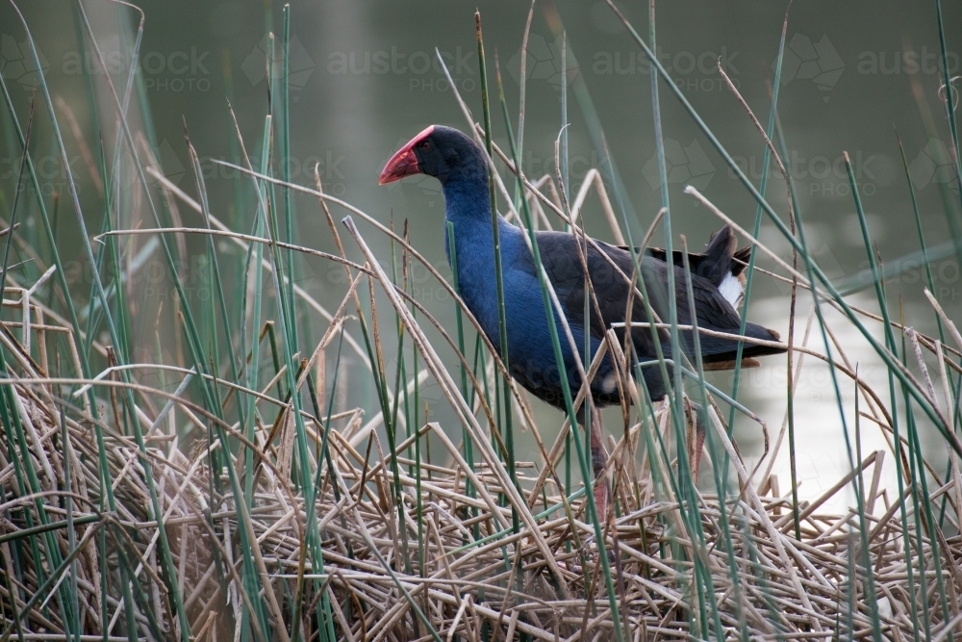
1. Determine whether the surface at (x=475, y=265) is positioned farther from the camera than the surface at (x=631, y=532).
yes
2. Who's farther from the camera here, the surface at (x=141, y=520) or the surface at (x=462, y=203)?
the surface at (x=462, y=203)
3. depth from camera for the bird at (x=572, y=290)
Round it.
1.3 m
4. Distance between the bird at (x=572, y=290) and the surface at (x=141, y=520) please
Round it.
0.5 m
